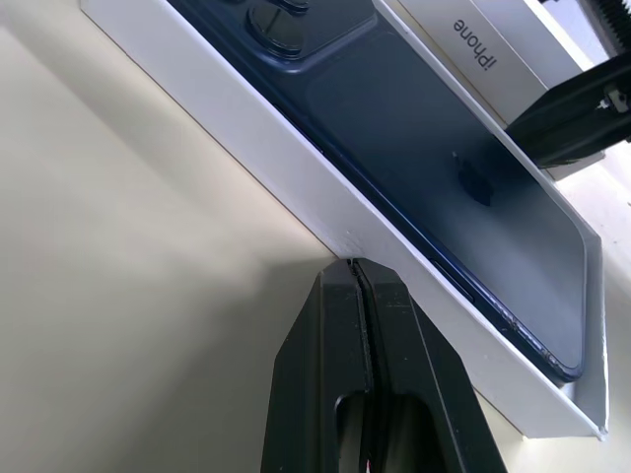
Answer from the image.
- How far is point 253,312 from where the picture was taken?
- 8.8 centimetres.
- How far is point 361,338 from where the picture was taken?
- 6.4 centimetres.
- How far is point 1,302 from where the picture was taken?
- 6.6 centimetres.
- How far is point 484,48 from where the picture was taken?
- 20.9 centimetres.
